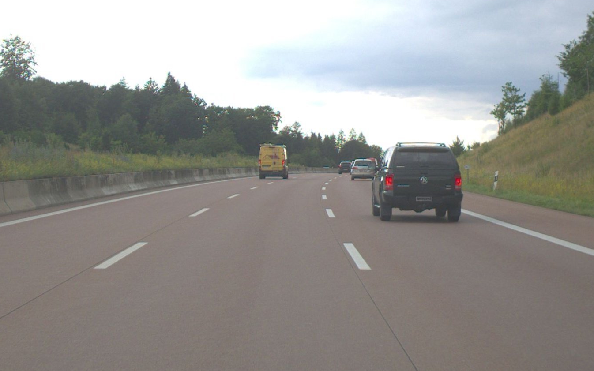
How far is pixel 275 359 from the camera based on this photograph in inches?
440

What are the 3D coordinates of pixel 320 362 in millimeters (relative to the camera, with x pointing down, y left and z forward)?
(1294, -172, 11147)

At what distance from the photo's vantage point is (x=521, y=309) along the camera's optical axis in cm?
1510

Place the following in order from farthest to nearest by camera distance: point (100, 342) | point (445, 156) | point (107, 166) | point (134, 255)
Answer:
point (107, 166)
point (445, 156)
point (134, 255)
point (100, 342)

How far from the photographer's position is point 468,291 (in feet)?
55.3

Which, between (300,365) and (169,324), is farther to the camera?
(169,324)

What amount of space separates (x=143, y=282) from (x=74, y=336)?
509cm

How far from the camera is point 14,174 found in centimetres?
3859

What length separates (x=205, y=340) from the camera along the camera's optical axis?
12.2 m

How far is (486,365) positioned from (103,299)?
5.64m

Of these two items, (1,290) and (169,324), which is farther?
(1,290)

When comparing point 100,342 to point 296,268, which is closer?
point 100,342

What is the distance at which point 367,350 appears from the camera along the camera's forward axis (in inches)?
462

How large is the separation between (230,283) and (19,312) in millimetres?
3843

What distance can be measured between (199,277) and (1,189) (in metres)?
18.9

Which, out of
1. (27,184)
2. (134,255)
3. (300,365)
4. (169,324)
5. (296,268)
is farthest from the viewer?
(27,184)

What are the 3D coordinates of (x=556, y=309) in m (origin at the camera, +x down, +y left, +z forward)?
(1.22, -2.57, 14.98)

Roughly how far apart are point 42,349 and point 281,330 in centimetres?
234

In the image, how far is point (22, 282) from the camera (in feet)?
56.9

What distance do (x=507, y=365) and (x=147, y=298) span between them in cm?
549

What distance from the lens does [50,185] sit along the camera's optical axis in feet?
140

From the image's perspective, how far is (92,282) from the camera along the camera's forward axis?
17.5m

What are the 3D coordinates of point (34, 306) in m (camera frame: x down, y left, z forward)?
(1.17, 2.55, 14.68)
